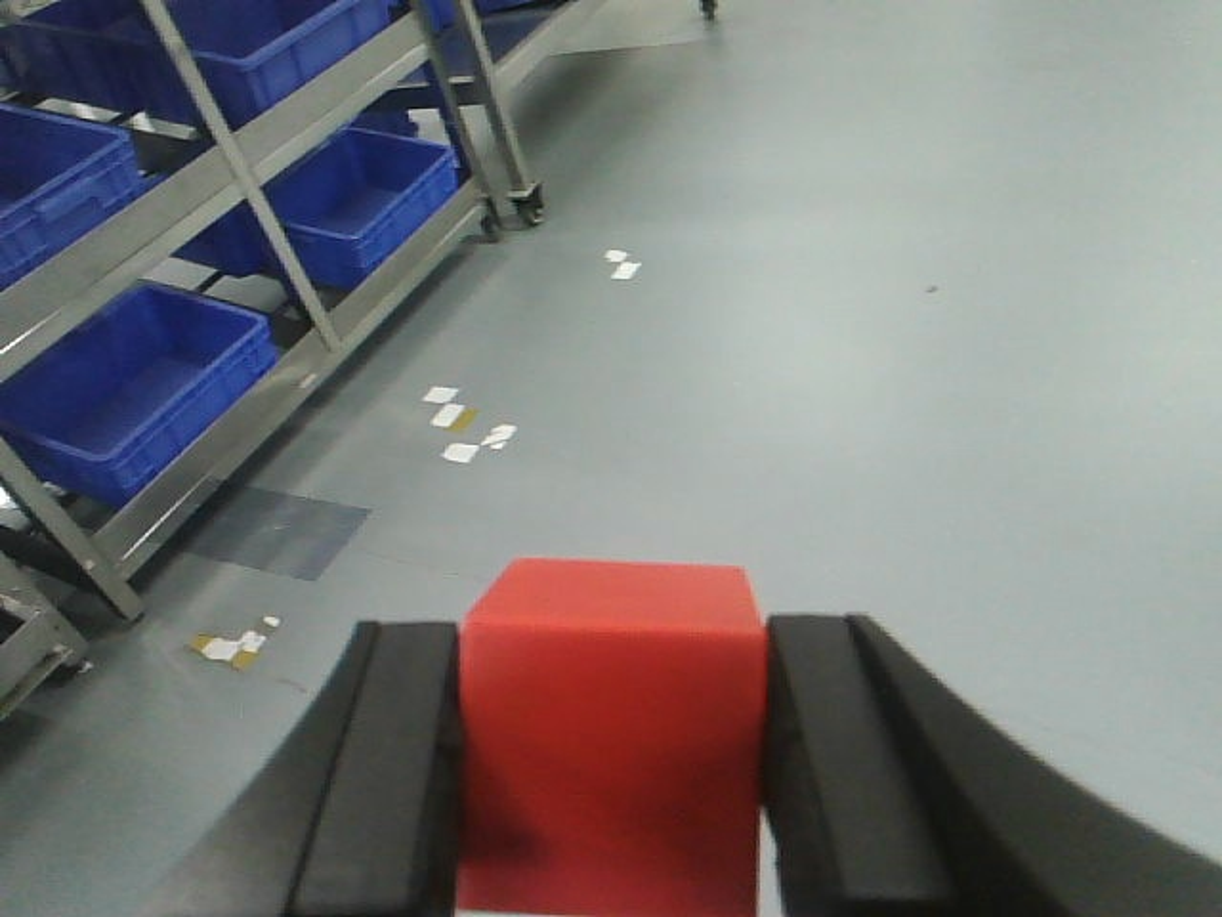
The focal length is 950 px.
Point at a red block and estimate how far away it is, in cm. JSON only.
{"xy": [613, 747], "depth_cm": 10.4}
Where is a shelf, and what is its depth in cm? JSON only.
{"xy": [287, 136], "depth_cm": 155.9}
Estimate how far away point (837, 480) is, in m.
1.546
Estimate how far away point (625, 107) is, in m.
2.769
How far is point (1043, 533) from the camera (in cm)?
135.7
